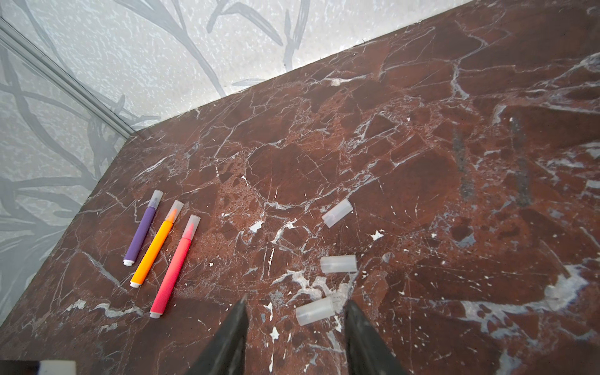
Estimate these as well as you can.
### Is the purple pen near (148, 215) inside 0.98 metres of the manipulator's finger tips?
yes

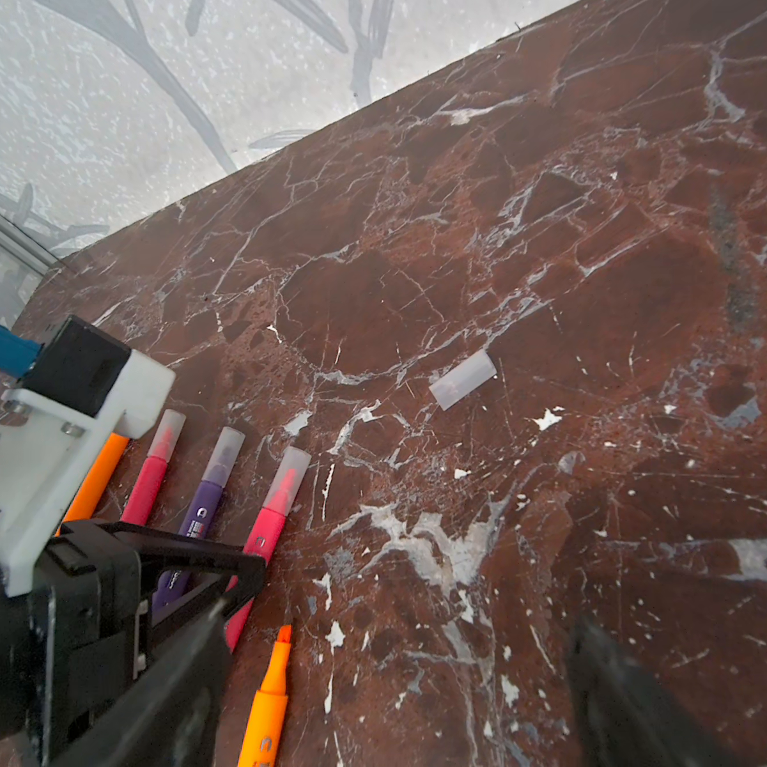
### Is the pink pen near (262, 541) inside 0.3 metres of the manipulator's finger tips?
yes

